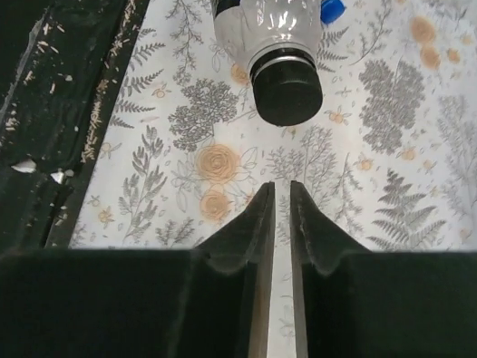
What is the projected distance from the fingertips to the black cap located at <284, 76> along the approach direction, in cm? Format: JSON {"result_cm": 3.1}
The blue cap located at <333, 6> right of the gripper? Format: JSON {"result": true}
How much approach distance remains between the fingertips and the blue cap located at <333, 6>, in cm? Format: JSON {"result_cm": 28.6}
